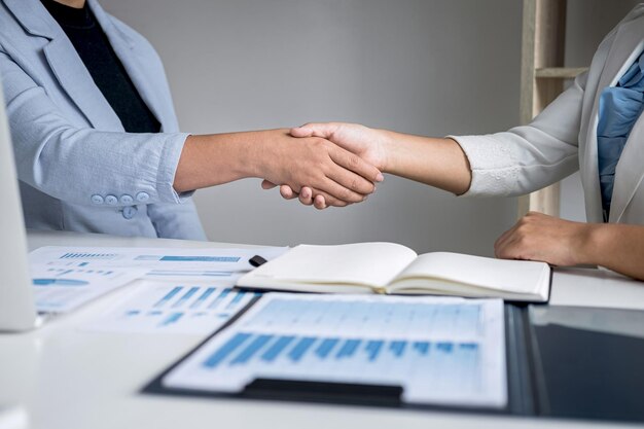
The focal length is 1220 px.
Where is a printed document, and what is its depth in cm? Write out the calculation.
Location: (359, 346)
Endpoints: (168, 373), (504, 346)
Apparent size = sqrt((504 - 168)**2 + (373 - 346)**2) = 337 px
Real size ~ 22.8 cm
Distance from the camera = focal length * real size / apparent size = 1220 * 22.8 / 337 = 82.5 cm
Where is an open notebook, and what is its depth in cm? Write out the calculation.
Location: (401, 274)
Endpoints: (247, 274), (549, 280)
Apparent size = sqrt((549 - 247)**2 + (280 - 274)**2) = 302 px
Real size ~ 24.1 cm
Distance from the camera = focal length * real size / apparent size = 1220 * 24.1 / 302 = 97.4 cm
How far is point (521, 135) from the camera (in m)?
1.36
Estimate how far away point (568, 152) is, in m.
1.36
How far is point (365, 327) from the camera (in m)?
0.86
